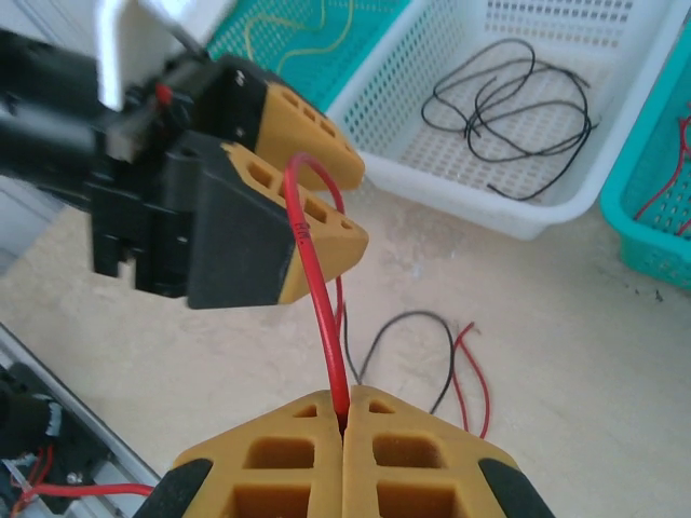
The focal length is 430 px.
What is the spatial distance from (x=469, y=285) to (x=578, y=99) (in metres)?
0.26

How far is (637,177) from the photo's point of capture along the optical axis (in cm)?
35.8

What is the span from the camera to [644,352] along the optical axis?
356mm

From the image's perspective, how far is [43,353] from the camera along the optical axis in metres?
0.53

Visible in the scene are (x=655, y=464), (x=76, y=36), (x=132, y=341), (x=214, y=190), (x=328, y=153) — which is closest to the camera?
(x=214, y=190)

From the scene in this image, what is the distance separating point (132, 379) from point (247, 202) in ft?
1.41

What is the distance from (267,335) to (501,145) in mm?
339

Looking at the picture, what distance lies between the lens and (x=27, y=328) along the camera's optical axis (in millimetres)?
552

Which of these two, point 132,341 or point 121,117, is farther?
point 132,341

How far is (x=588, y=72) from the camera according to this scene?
19.76 inches

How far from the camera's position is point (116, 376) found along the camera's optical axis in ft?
1.58

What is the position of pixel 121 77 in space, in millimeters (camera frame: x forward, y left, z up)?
(146, 77, 62)

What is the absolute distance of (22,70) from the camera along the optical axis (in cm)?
15.1

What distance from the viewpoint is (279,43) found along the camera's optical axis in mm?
667

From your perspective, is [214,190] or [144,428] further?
[144,428]

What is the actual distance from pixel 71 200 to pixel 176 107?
6.2cm

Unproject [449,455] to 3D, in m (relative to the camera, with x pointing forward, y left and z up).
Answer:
(0.065, -0.016, -0.031)

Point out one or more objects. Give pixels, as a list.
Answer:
- black cable [419, 313]
